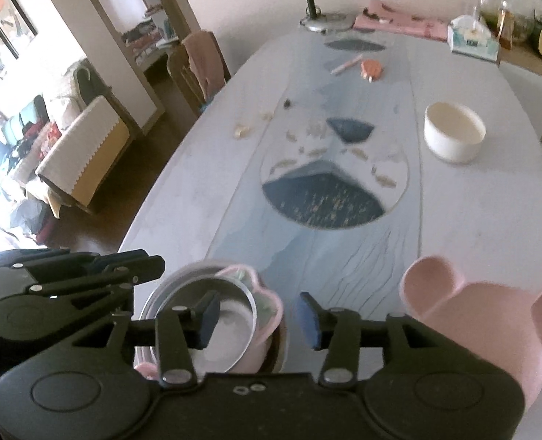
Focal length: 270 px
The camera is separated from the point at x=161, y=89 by 268.2 centimetres.
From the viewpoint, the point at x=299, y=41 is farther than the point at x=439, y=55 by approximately 18.9 centimetres.
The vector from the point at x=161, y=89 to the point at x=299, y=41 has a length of 249.9 centimetres.
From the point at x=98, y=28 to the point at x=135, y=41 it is 188.3 centimetres.
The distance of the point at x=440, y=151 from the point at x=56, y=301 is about 50.1 centimetres.
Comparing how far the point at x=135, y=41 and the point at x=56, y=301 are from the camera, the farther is the point at x=135, y=41.
